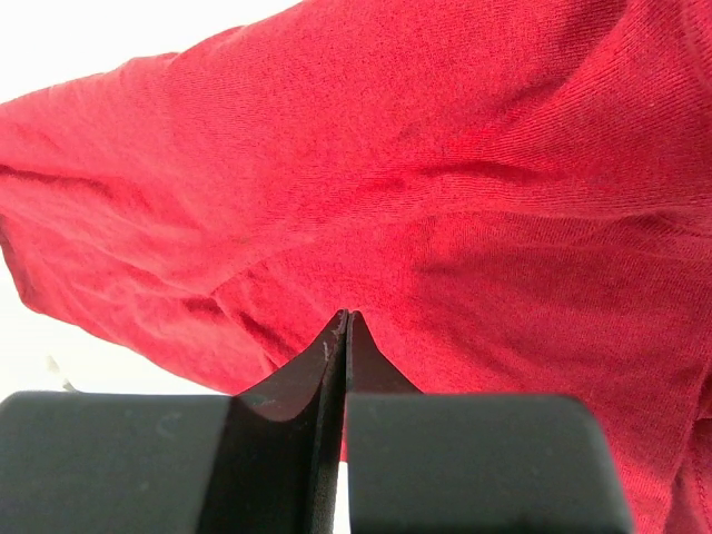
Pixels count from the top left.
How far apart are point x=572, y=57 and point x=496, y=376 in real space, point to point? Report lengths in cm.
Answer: 10.5 centimetres
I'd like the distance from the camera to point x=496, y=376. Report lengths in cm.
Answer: 15.6 centimetres
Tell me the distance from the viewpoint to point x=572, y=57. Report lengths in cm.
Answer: 9.3 centimetres
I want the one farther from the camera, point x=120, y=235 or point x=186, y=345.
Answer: point x=186, y=345
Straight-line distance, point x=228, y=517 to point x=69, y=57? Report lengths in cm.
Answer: 26.9 centimetres
